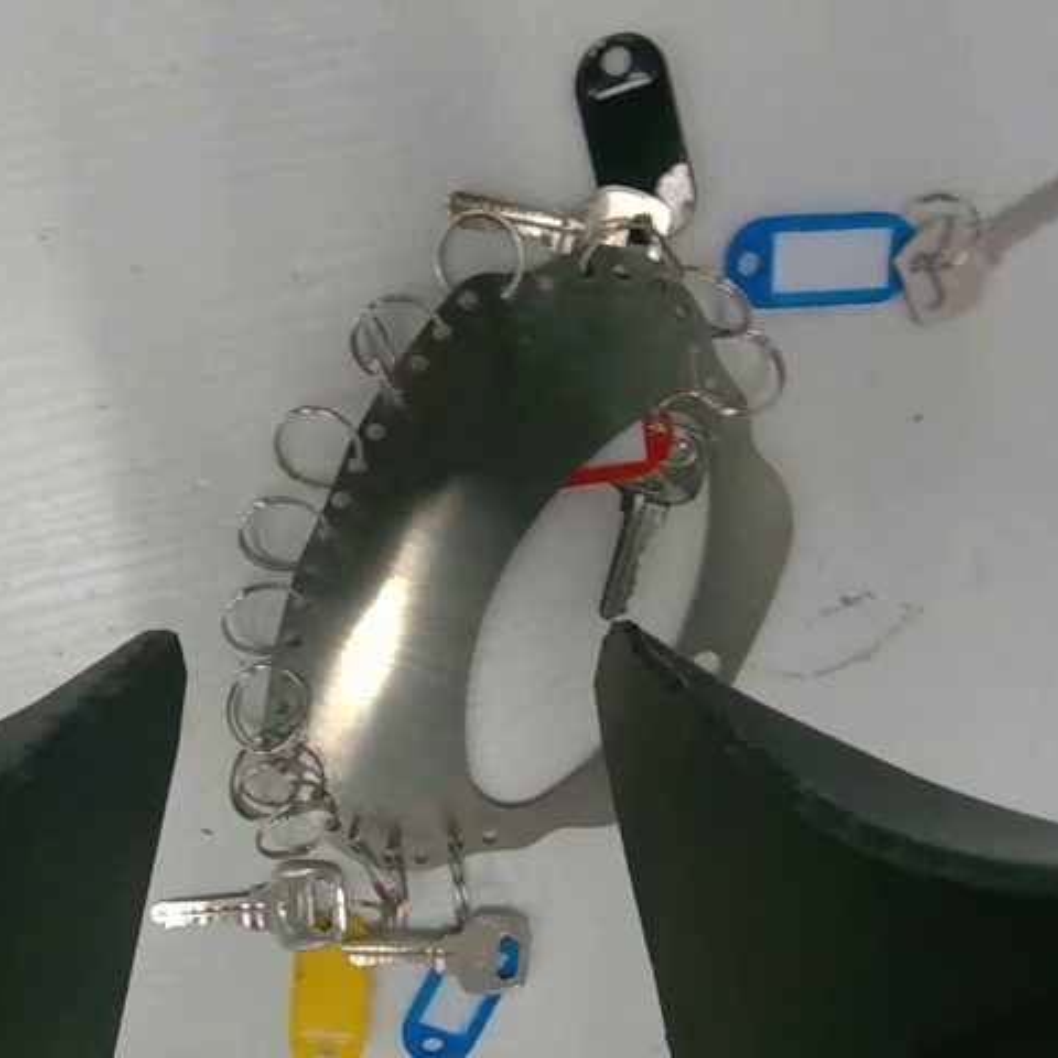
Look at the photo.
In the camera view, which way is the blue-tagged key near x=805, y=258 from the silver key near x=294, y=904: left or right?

right

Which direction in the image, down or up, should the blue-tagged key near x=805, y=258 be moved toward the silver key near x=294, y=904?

down

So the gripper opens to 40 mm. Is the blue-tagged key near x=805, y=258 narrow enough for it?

Yep

